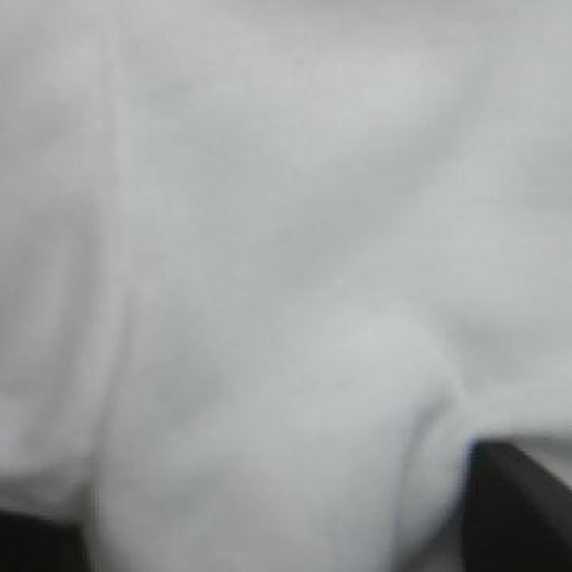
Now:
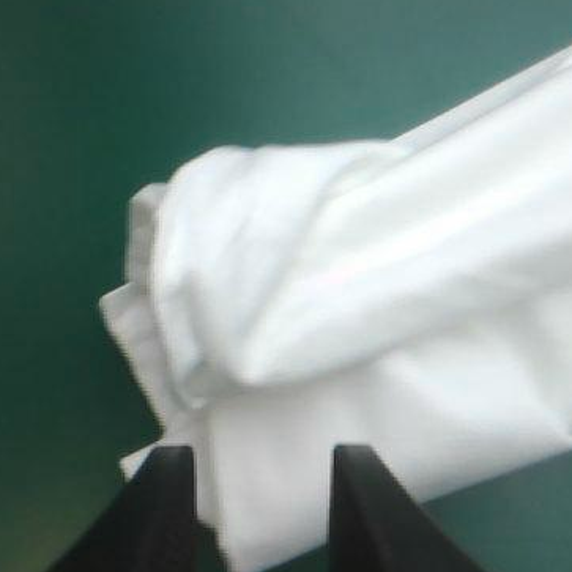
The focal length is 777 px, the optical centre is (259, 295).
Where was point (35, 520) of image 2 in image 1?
out of view
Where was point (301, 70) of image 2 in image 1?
out of view
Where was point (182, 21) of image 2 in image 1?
out of view
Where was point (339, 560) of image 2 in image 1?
on the gripper
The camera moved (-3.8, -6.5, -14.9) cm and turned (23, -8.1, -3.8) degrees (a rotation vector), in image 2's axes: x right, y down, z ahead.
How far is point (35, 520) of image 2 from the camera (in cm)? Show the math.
Same point in image 1: out of view, so can't triangulate
Depth by eye ≈ 27.7 cm
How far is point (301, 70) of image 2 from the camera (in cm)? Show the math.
Same point in image 1: out of view, so can't triangulate
Depth by eye ≈ 28.3 cm
